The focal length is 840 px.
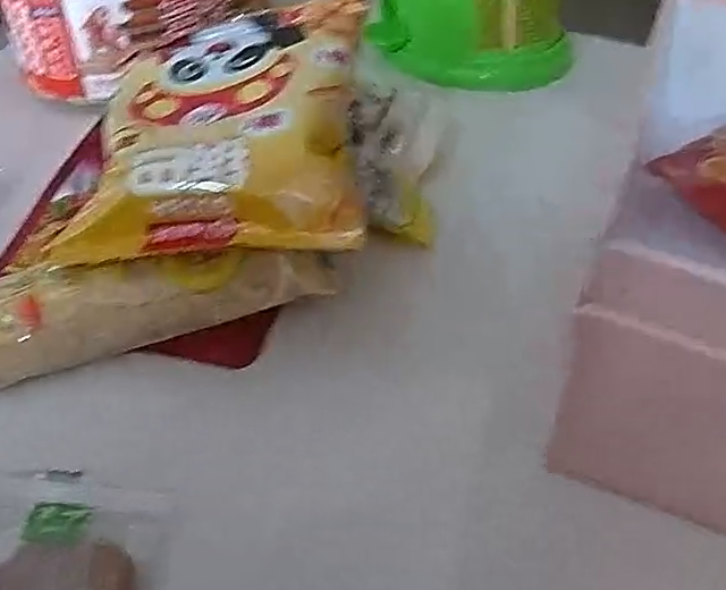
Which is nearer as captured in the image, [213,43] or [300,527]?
[300,527]

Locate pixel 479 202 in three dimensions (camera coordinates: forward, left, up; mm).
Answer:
(283, -39, 31)

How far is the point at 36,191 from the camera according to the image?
0.981ft

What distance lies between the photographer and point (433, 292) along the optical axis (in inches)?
9.81

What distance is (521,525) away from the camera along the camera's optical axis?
188 mm

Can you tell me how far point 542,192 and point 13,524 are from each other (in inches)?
7.85

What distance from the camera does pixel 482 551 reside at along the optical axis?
7.23 inches

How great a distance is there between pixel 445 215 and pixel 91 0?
159 mm

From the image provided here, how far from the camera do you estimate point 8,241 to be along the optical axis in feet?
0.891

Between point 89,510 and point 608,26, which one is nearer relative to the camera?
point 89,510

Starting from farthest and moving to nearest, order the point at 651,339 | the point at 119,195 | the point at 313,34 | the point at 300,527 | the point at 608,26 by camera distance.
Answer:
1. the point at 608,26
2. the point at 313,34
3. the point at 119,195
4. the point at 300,527
5. the point at 651,339

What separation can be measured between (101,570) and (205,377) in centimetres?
6.5

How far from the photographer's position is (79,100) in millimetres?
339

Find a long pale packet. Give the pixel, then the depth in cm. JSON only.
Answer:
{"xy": [104, 320], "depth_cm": 21.9}

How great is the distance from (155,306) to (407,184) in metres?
0.094

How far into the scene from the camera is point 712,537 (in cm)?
18.5

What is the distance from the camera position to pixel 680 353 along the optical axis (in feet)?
0.535

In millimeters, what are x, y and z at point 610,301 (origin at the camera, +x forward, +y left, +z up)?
(166, -50, 0)
